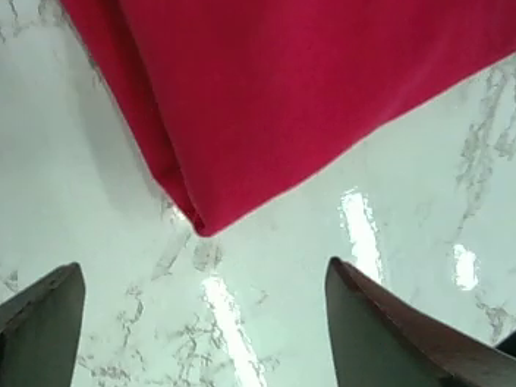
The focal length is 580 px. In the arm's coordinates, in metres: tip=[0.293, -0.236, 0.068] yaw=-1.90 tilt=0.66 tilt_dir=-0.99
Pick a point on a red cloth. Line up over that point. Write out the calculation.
Red cloth: at (268, 3)
Spot straight below the gripper: (129, 202)
Gap right in the picture ~ 0.039 m
Gap up in the picture ~ 0.065 m
Picture right, in the arm's axes = (cos(yaw), sin(yaw)) = (cos(-1.90), sin(-1.90)) = (-0.323, -0.946)
Picture up, in the arm's axes = (-sin(yaw), cos(yaw)) = (0.946, -0.323)
Move = gap right * picture right + gap up * picture up = 0.039 * (-0.323, -0.946) + 0.065 * (0.946, -0.323) = (0.049, -0.058) m
New position = tip + move = (0.293, -0.236) + (0.049, -0.058) = (0.342, -0.294) m
Distance to move = sqrt(0.049**2 + (-0.058)**2) = 0.076 m
Lined up already (within 0.02 m)? 0.076 >= 0.02, so no
